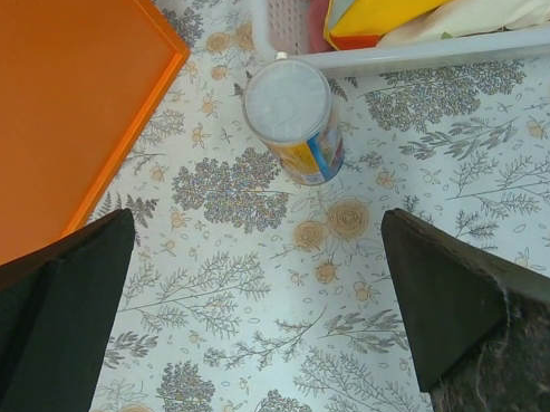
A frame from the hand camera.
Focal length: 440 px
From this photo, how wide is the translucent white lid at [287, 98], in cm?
approx. 6.3 centimetres
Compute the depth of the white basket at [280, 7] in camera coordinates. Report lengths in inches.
approx. 16.5 inches
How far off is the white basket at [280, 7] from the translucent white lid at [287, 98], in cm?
approx. 14.7 centimetres
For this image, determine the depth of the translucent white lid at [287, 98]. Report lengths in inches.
approx. 12.4 inches
